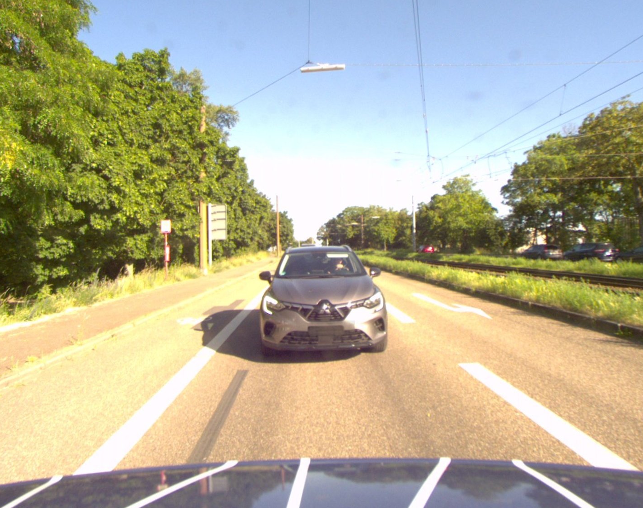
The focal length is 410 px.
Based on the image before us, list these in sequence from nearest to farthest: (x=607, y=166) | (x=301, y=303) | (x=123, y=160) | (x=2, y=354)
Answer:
1. (x=301, y=303)
2. (x=2, y=354)
3. (x=123, y=160)
4. (x=607, y=166)

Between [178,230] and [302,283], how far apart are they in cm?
1657

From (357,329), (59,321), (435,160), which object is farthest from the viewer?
(435,160)

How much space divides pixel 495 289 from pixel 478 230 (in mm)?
60533

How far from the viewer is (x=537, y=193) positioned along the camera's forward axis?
44.8m

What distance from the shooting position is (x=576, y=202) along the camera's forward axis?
43.2 meters

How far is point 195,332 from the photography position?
8.62 meters

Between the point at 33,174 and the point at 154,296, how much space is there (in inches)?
351

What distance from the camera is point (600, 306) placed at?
8.37 m

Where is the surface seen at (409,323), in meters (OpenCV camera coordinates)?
(1.85, 1.48, 8.94)

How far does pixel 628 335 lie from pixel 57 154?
32.5 ft

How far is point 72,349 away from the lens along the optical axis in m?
6.88

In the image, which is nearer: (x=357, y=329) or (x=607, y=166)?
(x=357, y=329)

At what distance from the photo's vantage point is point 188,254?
31944 millimetres

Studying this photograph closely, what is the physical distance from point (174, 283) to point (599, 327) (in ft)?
57.1

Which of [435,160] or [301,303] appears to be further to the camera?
[435,160]

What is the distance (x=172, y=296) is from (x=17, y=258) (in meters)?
4.81

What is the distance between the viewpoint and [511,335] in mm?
7555

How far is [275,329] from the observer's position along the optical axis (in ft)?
17.5

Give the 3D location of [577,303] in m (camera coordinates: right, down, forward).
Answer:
(4.99, 0.98, 8.30)

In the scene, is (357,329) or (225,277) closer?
(357,329)

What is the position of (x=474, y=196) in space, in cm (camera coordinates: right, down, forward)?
(2488, -942, 6878)

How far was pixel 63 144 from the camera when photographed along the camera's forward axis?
6784mm
